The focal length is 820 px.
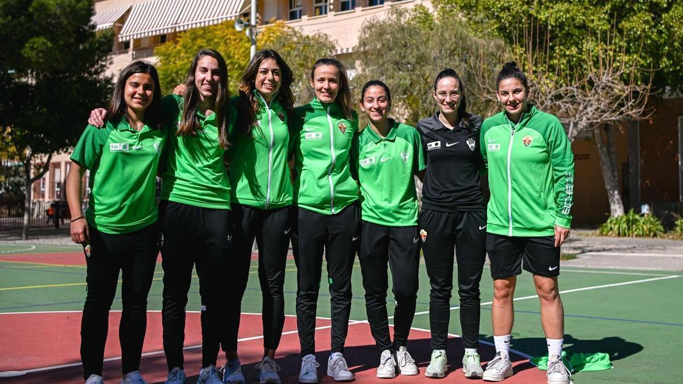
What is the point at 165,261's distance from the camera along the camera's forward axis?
5.47 metres

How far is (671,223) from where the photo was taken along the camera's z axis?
3000 cm

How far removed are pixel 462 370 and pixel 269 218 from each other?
6.36 ft

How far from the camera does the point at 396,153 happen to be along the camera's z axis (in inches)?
243

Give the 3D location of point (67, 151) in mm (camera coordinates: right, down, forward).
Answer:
(-10080, -1507, 30078)

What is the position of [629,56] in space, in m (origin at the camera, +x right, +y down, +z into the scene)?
(8.33, -3.92, 23.64)

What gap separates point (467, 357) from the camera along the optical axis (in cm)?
615

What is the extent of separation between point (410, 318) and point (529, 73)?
52.6 ft

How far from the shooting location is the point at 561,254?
19.1 metres

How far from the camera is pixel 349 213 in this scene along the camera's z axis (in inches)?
239

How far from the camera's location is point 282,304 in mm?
6012

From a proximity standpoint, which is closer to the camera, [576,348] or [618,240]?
[576,348]

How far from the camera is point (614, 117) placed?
1961 cm

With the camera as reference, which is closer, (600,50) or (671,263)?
(671,263)

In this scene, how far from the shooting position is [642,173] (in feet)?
109

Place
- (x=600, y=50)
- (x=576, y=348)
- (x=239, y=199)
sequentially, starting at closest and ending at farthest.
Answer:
(x=239, y=199) → (x=576, y=348) → (x=600, y=50)

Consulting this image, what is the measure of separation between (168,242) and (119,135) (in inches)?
30.3

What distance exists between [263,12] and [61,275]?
2687 cm

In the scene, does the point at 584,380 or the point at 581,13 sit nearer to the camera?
the point at 584,380

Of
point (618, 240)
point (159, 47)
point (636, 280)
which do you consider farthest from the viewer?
point (159, 47)

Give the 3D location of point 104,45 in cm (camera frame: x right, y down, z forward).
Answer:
(-898, -554, 3097)

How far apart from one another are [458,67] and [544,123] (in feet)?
55.0

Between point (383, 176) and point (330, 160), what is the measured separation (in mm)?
429
